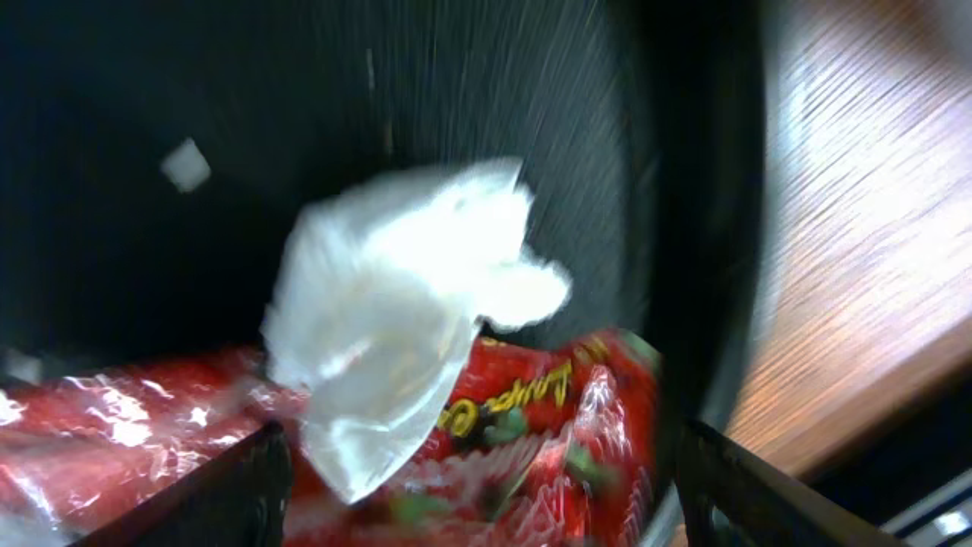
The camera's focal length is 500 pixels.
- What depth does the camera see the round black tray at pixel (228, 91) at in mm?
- Approx. 92 mm.
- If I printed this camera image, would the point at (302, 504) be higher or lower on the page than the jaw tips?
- Lower.
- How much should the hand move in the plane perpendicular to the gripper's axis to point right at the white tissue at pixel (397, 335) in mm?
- Left 16 mm / up 22 mm.
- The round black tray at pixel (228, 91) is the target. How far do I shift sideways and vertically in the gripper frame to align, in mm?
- Left 48 mm / up 63 mm.
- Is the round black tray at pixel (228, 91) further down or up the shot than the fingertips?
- Up.
